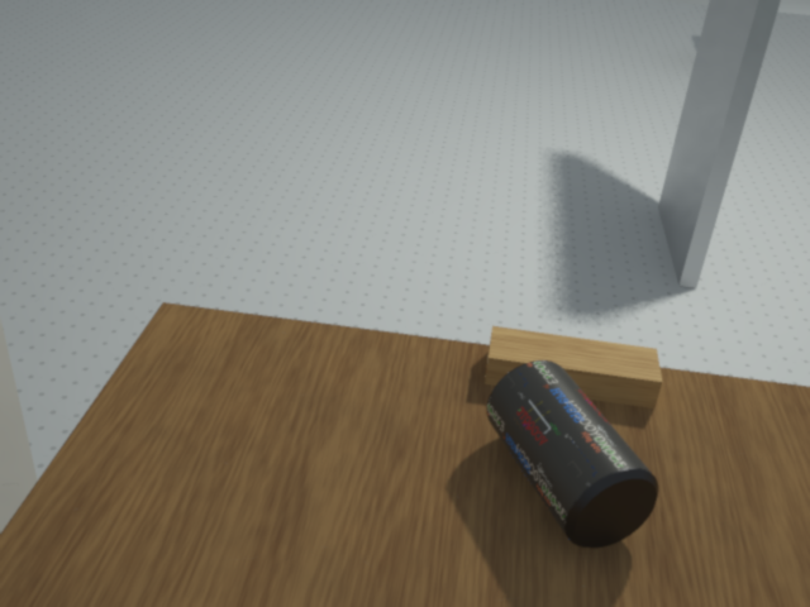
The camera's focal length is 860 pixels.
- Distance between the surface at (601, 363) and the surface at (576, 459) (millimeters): 161mm
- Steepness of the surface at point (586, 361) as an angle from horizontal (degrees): 0 deg
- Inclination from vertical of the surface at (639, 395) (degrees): 0 deg
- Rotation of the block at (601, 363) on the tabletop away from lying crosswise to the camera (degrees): 9 deg
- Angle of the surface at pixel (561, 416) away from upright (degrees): 72 deg
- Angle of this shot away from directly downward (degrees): 57 deg
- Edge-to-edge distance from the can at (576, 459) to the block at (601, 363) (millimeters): 35mm
